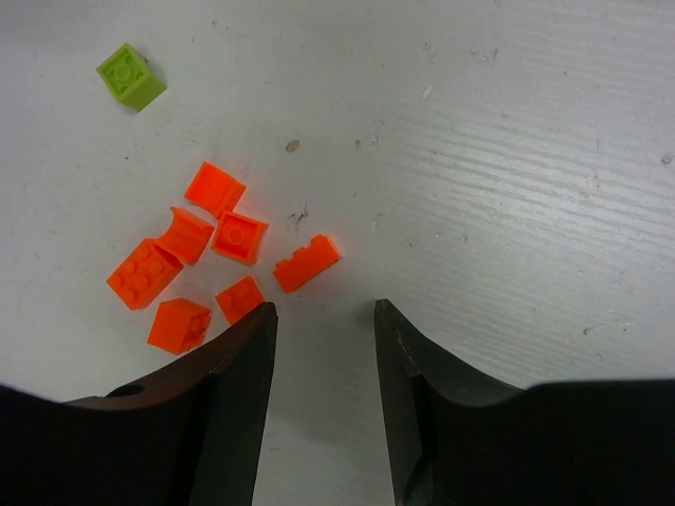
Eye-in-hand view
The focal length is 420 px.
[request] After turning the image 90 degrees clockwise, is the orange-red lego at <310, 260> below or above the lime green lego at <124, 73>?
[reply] Below
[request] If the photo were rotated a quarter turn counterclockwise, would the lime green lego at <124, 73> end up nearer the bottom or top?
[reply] Bottom
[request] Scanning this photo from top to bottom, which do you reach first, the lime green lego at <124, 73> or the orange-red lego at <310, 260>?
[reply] The lime green lego
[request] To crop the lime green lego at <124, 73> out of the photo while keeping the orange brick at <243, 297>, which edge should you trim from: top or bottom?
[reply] Top
